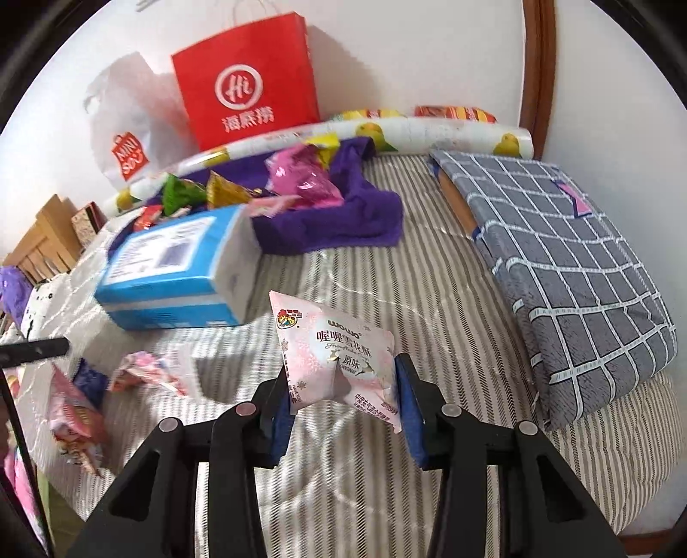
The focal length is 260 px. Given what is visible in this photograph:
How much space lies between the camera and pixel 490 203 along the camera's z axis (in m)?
0.206

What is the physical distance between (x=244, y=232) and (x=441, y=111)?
439 mm

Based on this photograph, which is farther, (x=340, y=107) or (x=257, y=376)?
(x=340, y=107)

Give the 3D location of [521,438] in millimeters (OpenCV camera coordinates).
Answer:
(51, 44, 57)

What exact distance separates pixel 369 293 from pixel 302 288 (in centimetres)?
5.4

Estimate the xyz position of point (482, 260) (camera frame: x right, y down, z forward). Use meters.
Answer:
(0.119, -0.028, 0.214)

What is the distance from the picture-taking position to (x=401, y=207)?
225 mm

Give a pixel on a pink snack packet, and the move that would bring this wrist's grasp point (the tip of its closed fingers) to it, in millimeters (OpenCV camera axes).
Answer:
[338,360], offset (-5, -13, -39)

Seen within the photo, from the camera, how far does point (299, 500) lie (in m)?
0.111

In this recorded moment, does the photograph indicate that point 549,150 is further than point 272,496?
Yes

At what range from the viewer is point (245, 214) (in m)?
0.199

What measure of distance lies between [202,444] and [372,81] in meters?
0.577

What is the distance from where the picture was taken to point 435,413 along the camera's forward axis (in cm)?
7.5

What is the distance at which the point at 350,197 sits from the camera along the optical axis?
0.732 ft

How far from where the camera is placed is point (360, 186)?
0.245 m

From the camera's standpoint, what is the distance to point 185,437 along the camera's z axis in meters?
0.061

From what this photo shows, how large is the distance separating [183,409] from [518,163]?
0.465 meters

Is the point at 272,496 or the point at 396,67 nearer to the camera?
the point at 272,496
